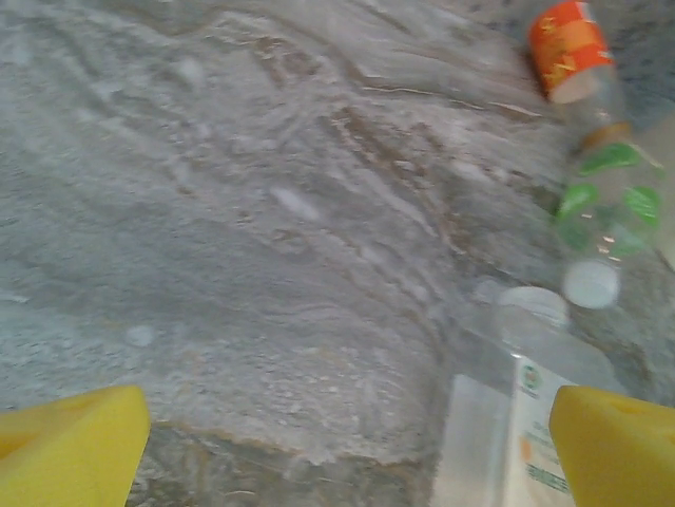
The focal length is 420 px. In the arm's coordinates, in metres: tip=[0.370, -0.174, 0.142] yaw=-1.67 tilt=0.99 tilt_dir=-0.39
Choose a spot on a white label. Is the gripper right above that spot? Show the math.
White label: at (535, 477)
Going straight down, the gripper lands at: (243, 440)
Error right in the image ~ 0.123 m
Error up in the image ~ -0.015 m
Image right, in the arm's axes = (cos(yaw), sin(yaw)) = (cos(-1.67), sin(-1.67)) = (-0.099, -0.995)
Image up, in the arm's axes = (-sin(yaw), cos(yaw)) = (0.995, -0.099)
Move = error right * image right + error up * image up = 0.123 * (-0.099, -0.995) + (-0.015) * (0.995, -0.099) = (-0.027, -0.121) m
Goal = tip + move = (0.370, -0.174) + (-0.027, -0.121) = (0.343, -0.295) m
Length of the move = sqrt((-0.027)**2 + (-0.121)**2) = 0.124 m
Lined up (within 0.02 m)? 0.124 >= 0.02, so no
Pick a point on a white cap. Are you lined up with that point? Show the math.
White cap: at (592, 284)
Going straight down, the gripper lands at: (243, 440)
Error right in the image ~ 0.214 m
Error up in the image ~ 0.100 m
Image right, in the arm's axes = (cos(yaw), sin(yaw)) = (cos(-1.67), sin(-1.67)) = (-0.099, -0.995)
Image up, in the arm's axes = (-sin(yaw), cos(yaw)) = (0.995, -0.099)
Move = error right * image right + error up * image up = 0.214 * (-0.099, -0.995) + 0.100 * (0.995, -0.099) = (0.078, -0.223) m
Goal = tip + move = (0.370, -0.174) + (0.078, -0.223) = (0.448, -0.397) m
Length of the move = sqrt(0.078**2 + (-0.223)**2) = 0.236 m
Lined up (within 0.02 m)? 0.236 >= 0.02, so no
